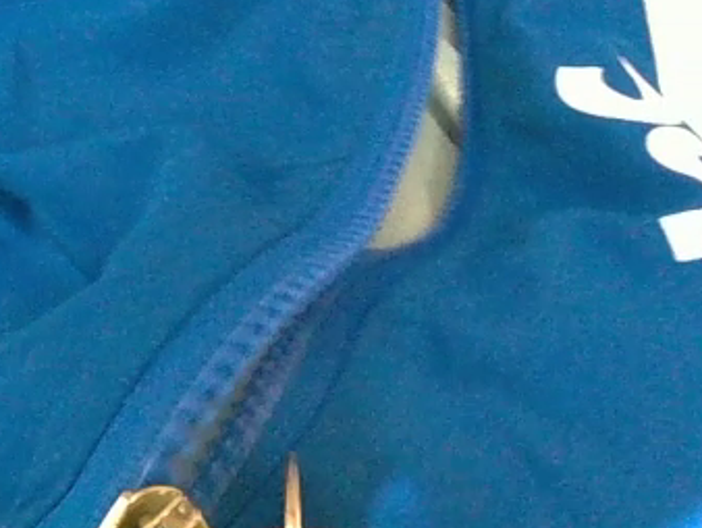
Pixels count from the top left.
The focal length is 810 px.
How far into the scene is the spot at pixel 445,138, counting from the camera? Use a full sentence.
The distance between the lens and the spot at pixel 445,138 is 22.2 centimeters.
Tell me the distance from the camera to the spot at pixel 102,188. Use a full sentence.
The range from the camera to the spot at pixel 102,188 is 17.2 centimeters.
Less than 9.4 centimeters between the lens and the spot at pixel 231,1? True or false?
false
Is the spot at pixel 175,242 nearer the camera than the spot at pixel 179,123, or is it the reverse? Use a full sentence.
Of the spot at pixel 175,242 and the spot at pixel 179,123, the camera is closer to the spot at pixel 175,242.
